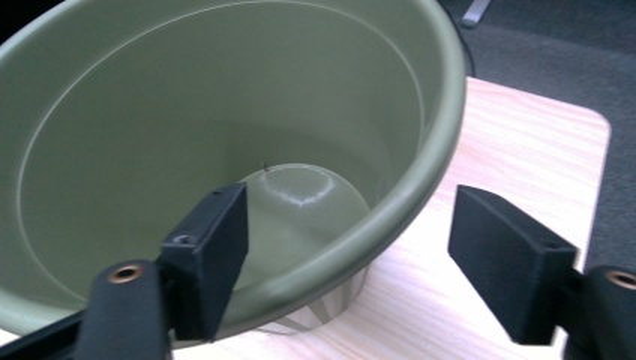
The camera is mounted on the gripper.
[INFO] range delta the bench @ <518, 150> minus the bucket @ <225, 119>: 9 centimetres
[INFO] lens-to-point <555, 107> distance: 35 centimetres
[INFO] measured distance the bucket @ <225, 119> to the bench @ <518, 150>: 29 centimetres
[INFO] range to point <426, 261>: 28 centimetres
[INFO] greater camera distance (point <126, 81>, point <624, 222>): point <624, 222>
[INFO] point <513, 51> distance from lens: 136 centimetres
[INFO] point <144, 60> observed depth: 21 centimetres
